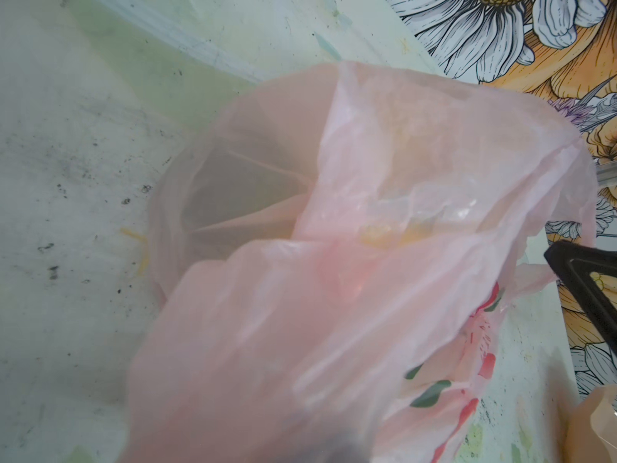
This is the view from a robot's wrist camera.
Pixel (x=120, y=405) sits 4.9 in from the camera.
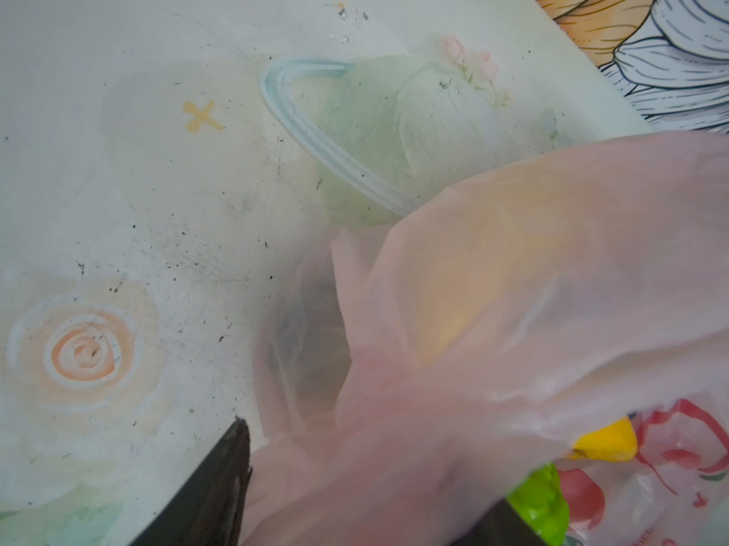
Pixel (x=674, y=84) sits 14.3 in from the camera.
